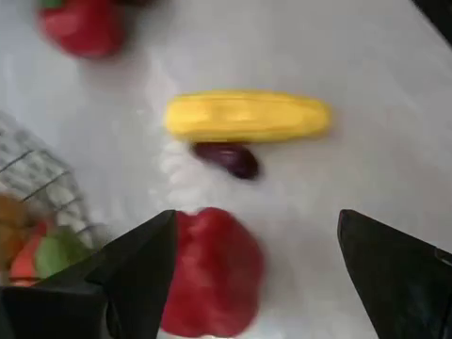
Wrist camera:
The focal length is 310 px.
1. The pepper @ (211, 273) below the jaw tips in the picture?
Yes.
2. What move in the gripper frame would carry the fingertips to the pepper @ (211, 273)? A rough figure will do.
Move the gripper 2 cm to the left, 4 cm down and 3 cm forward.
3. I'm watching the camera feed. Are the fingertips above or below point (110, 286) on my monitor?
The fingertips appear above point (110, 286) in the frame.
